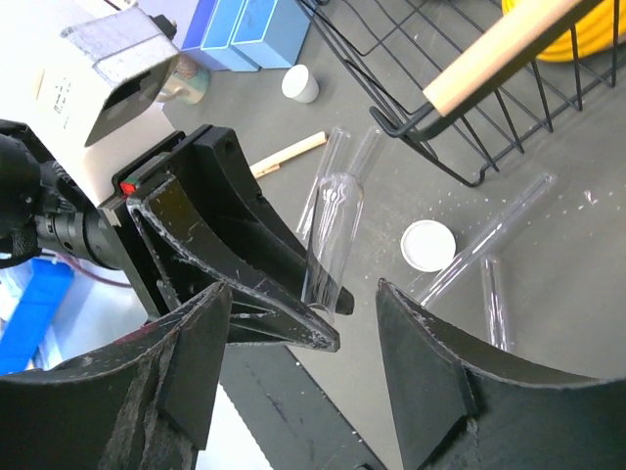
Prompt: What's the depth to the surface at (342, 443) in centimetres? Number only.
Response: 40.7

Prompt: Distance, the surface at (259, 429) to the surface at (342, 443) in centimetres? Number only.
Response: 12.1

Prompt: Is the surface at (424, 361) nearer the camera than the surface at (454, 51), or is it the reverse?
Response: surface at (424, 361)

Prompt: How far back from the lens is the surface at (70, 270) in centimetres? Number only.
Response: 92.7

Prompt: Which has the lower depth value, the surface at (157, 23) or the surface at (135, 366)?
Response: surface at (135, 366)

